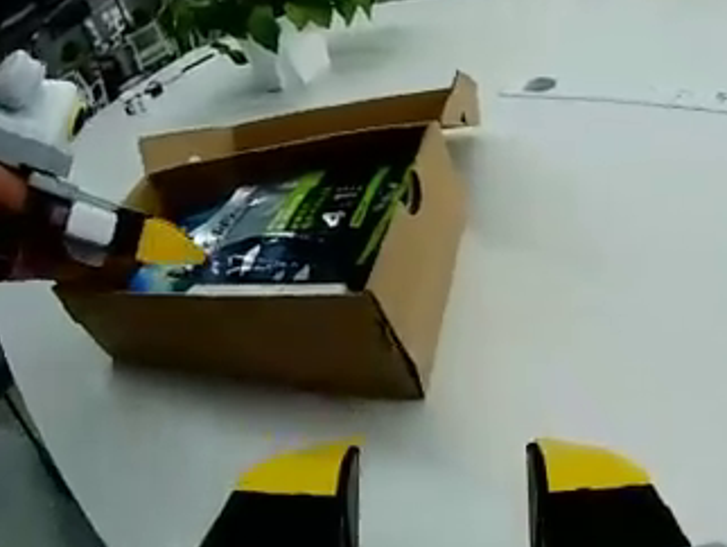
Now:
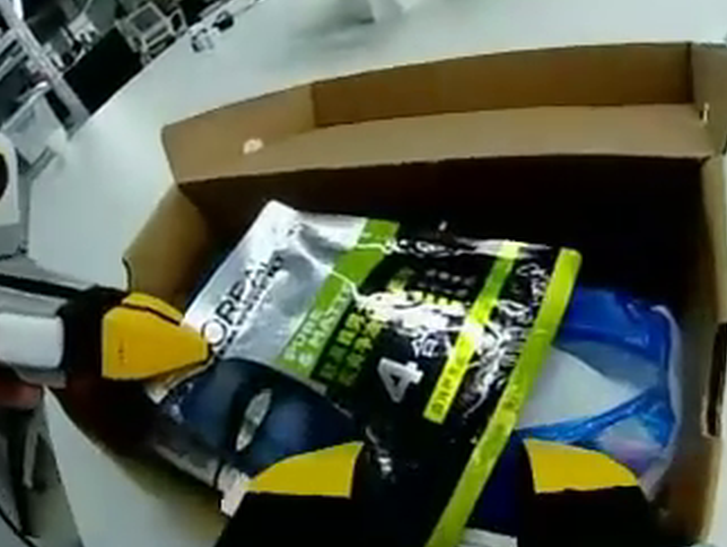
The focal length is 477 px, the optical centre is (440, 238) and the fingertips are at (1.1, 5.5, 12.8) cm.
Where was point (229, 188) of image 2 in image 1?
[179, 180]
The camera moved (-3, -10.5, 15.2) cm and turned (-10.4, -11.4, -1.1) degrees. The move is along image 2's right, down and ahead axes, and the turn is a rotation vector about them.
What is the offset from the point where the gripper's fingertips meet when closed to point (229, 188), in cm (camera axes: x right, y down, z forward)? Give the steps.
Same point in image 1: (179, 180)
Lens distortion: too large to triangulate
Depth by eye ≈ 25.0 cm
Right of the camera ≈ -11.9 cm
Down from the camera ≈ -2.8 cm
Offset = (right, down, depth) - fingertips = (-11.9, -2.8, 25.0) - (1.1, 5.5, 12.8) = (-13.0, -8.3, 12.2) cm
Between the fingers? no
